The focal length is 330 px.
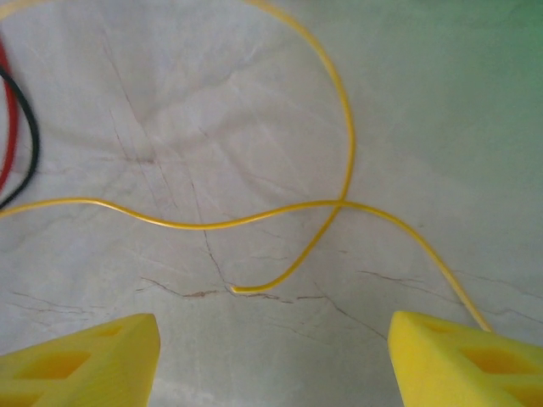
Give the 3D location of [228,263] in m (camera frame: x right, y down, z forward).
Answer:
(-0.014, 0.022, 0.123)

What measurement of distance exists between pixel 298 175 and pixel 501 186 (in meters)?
0.072

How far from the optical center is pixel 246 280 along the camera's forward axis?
0.122 m

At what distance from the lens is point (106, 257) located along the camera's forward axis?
127 millimetres

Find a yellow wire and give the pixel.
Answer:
(255, 219)

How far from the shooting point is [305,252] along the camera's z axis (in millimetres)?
121

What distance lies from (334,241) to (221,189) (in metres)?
0.046

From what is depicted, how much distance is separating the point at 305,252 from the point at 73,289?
90mm

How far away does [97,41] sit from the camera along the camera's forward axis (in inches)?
5.28

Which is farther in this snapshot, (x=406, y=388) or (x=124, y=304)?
(x=124, y=304)

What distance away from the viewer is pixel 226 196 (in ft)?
0.410

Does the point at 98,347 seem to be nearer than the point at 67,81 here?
Yes

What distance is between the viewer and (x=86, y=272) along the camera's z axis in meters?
0.128

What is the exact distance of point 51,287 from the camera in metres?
0.128

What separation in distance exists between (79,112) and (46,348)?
0.095 m

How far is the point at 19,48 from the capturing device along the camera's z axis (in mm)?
137

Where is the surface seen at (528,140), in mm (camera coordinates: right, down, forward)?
(92, -23, 117)
